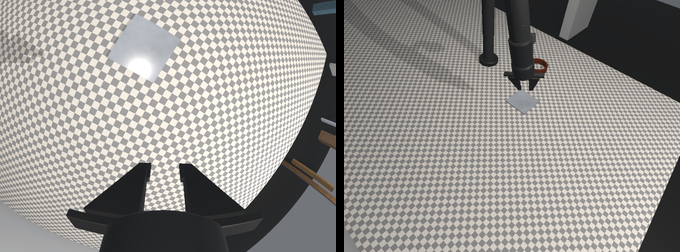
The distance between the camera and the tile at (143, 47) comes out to 0.249 m.
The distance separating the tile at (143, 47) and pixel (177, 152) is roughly 0.225 m.
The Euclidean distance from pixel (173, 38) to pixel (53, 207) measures 0.543 m.
